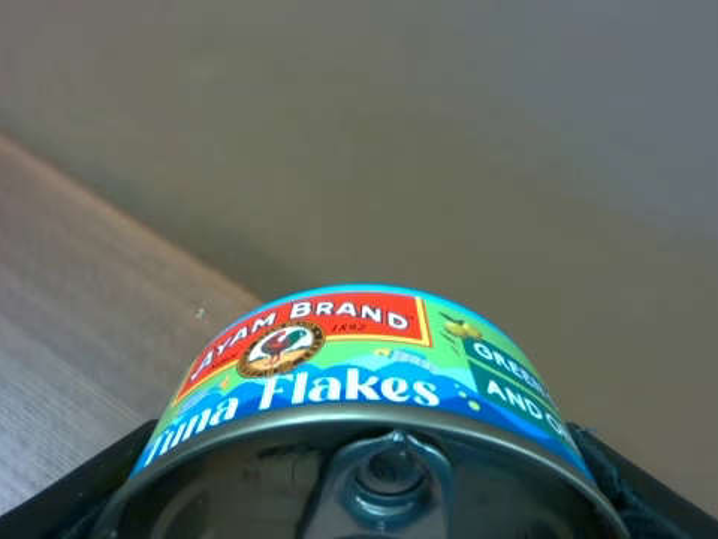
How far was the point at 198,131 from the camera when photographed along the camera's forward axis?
0.28m

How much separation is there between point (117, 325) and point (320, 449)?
22.6 cm

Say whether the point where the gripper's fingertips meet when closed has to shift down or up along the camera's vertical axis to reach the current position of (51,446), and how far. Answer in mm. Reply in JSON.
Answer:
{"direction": "down", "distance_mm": 39}

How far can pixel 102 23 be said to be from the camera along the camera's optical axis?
0.28 meters

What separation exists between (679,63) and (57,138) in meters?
0.38

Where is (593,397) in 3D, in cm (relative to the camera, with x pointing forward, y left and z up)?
(23.3, -11.4, -6.2)

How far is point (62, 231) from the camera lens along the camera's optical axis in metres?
0.29

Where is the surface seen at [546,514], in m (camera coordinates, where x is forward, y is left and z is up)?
(0.069, -0.027, -0.035)

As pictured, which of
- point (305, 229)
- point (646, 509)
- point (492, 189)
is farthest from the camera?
point (305, 229)

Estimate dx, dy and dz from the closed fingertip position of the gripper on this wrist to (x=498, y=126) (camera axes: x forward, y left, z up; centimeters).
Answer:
(10.3, -5.7, 9.3)

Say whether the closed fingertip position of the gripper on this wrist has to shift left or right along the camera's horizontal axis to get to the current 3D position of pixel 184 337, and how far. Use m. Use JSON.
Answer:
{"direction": "left", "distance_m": 0.094}

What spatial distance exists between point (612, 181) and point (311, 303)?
15.5cm

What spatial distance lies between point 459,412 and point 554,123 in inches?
6.26

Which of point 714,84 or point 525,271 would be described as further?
point 525,271

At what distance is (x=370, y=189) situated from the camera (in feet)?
0.79

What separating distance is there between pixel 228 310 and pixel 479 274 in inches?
5.68

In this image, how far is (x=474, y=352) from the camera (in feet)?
0.24

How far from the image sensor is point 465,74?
195 millimetres

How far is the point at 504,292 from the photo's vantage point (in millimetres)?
232

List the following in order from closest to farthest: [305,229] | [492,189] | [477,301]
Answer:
[492,189]
[477,301]
[305,229]

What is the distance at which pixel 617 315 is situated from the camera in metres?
0.21

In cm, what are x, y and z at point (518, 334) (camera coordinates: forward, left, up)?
(23.9, -7.9, -3.2)

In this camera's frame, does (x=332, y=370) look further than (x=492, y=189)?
No

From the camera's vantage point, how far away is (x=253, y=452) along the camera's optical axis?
6.3 centimetres

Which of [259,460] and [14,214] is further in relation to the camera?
[14,214]

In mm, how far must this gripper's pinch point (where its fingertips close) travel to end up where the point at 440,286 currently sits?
161
